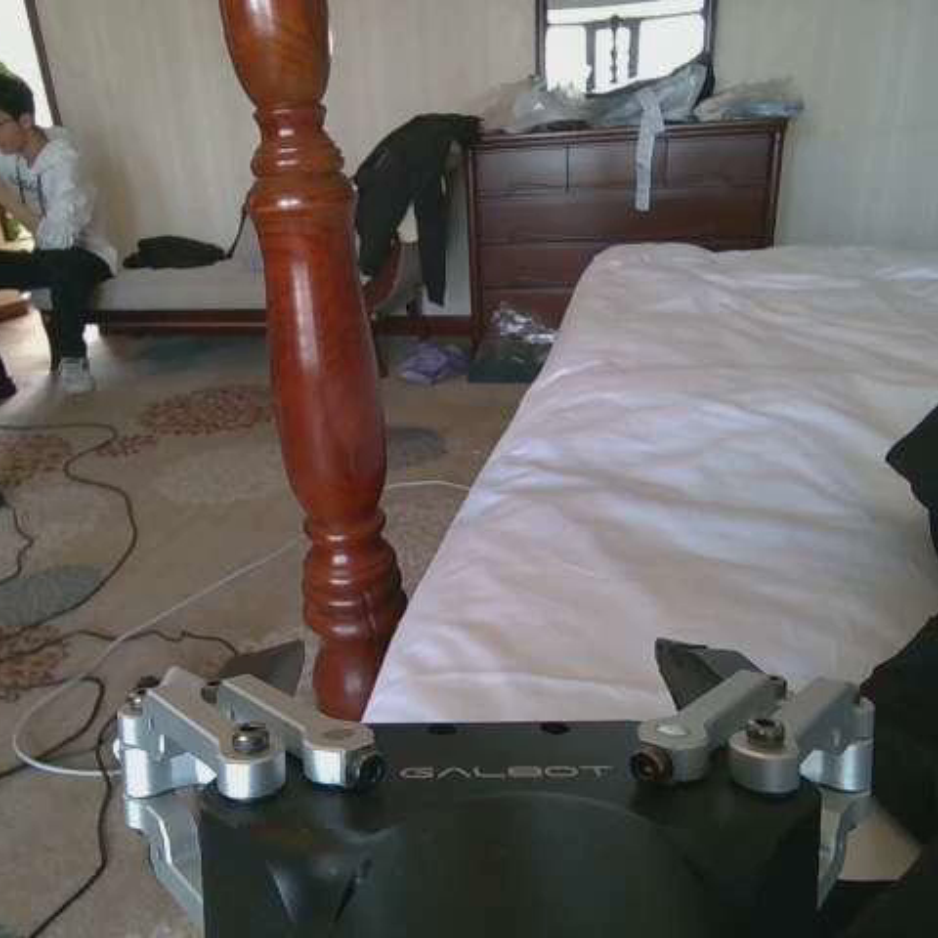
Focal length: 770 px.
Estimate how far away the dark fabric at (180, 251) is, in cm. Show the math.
Actual size ≈ 44.2 cm
Opposite edges: (131, 254), (221, 249)
Size in the image = √((221 - 131)² + (254 - 249)²) = 90 px
Depth = focal length · actual size / size in the image = 770 · 44.2 / 90 = 378.2 cm
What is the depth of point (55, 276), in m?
3.028
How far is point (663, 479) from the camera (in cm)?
56.1
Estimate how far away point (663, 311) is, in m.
1.094
